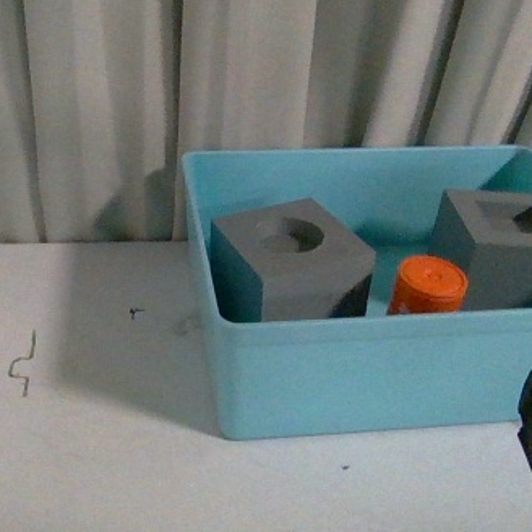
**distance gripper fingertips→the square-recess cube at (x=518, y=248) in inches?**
17.1in from the fingertips.

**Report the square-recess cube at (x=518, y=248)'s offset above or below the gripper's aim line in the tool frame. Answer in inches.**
It's 6.7in down in the gripper's frame.

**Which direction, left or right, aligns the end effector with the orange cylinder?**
Confirmed: right.

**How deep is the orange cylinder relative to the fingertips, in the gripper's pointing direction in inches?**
About 11.2in, forward only.

